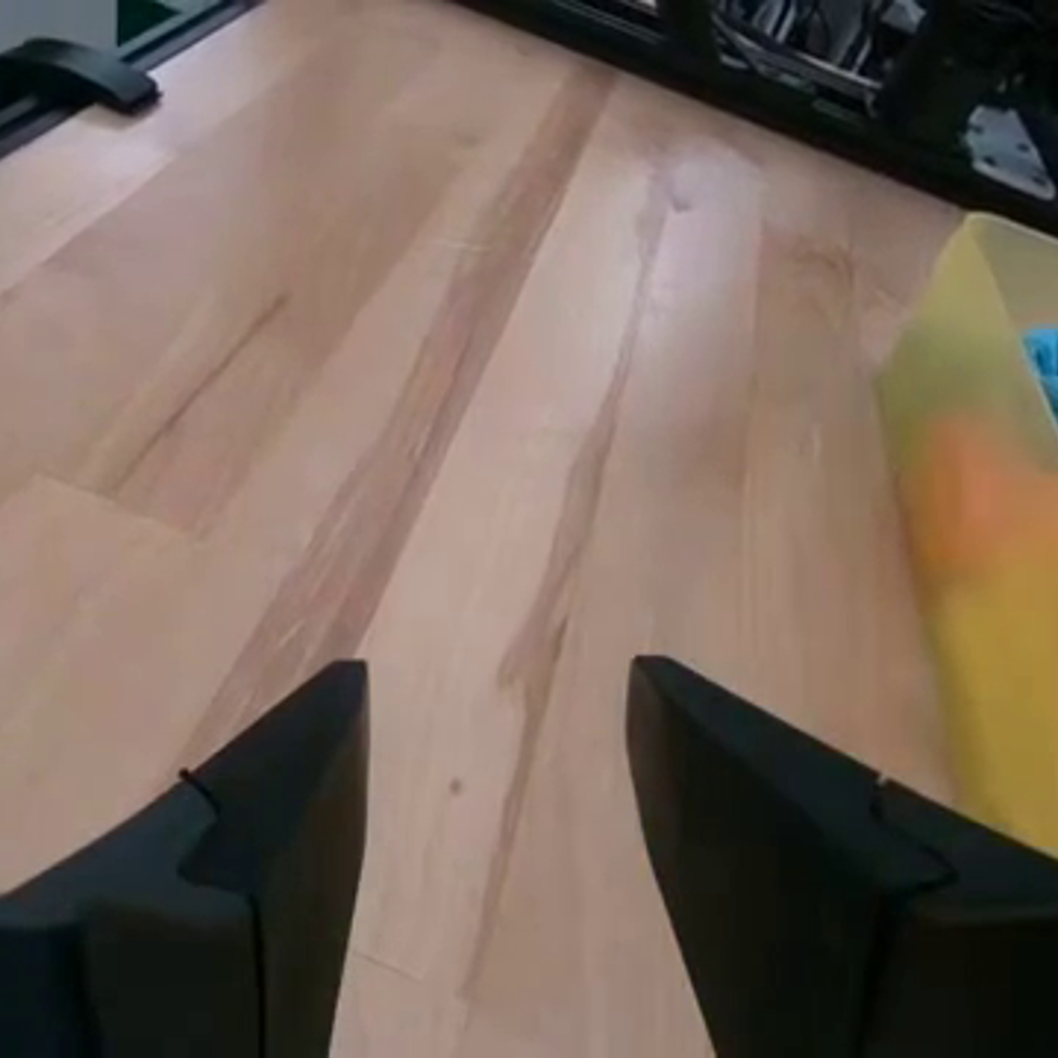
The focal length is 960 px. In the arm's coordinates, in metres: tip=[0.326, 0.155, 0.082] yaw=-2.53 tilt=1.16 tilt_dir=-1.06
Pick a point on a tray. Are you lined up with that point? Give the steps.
Tray: at (974, 559)
Going straight down, the gripper lands at: (341, 995)
Gap right in the picture ≈ 0.173 m
Gap up in the picture ≈ 0.125 m
Picture right, in the arm's axes = (cos(yaw), sin(yaw)) = (cos(-2.53), sin(-2.53)) = (-0.819, -0.574)
Picture up, in the arm's axes = (-sin(yaw), cos(yaw)) = (0.574, -0.819)
Move = gap right · picture right + gap up · picture up = 0.173 · (-0.819, -0.574) + 0.125 · (0.574, -0.819) = (-0.070, -0.202) m
Goal = tip + move = (0.326, 0.155) + (-0.070, -0.202) = (0.256, -0.047) m
Length of the move = √((-0.070)² + (-0.202)²) = 0.214 m
Lined up (within 0.02 m)? 0.214 ≥ 0.02, so no
